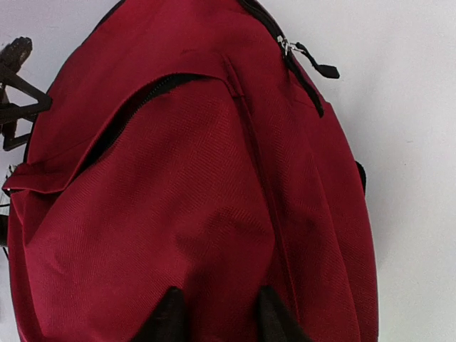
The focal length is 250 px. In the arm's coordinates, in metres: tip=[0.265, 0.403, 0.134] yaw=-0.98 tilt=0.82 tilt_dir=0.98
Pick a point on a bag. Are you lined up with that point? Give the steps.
Bag: at (186, 190)
Spot straight below the gripper: (228, 294)
Error right in the picture ≈ -0.011 m
Error up in the picture ≈ 0.042 m
Picture right, in the arm's axes = (cos(yaw), sin(yaw)) = (cos(-0.98), sin(-0.98)) = (0.557, -0.830)
Picture up, in the arm's axes = (-sin(yaw), cos(yaw)) = (0.830, 0.557)
Move = error right × picture right + error up × picture up = -0.011 × (0.557, -0.830) + 0.042 × (0.830, 0.557) = (0.029, 0.033) m
Goal = tip + move = (0.265, 0.403) + (0.029, 0.033) = (0.294, 0.436) m
Length of the move = √(0.029² + 0.033²) = 0.044 m
Lined up (within 0.02 m)? 0.044 ≥ 0.02, so no
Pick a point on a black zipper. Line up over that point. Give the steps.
Black zipper: at (165, 85)
Spot straight below the gripper: (228, 294)
Error right in the picture ≈ -0.026 m
Error up in the picture ≈ 0.097 m
Picture right, in the arm's axes = (cos(yaw), sin(yaw)) = (cos(-0.98), sin(-0.98)) = (0.557, -0.830)
Picture up, in the arm's axes = (-sin(yaw), cos(yaw)) = (0.830, 0.557)
Move = error right × picture right + error up × picture up = -0.026 × (0.557, -0.830) + 0.097 × (0.830, 0.557) = (0.066, 0.076) m
Goal = tip + move = (0.265, 0.403) + (0.066, 0.076) = (0.331, 0.479) m
Length of the move = √(0.066² + 0.076²) = 0.101 m
Already lined up (within 0.02 m)? 0.101 ≥ 0.02, so no
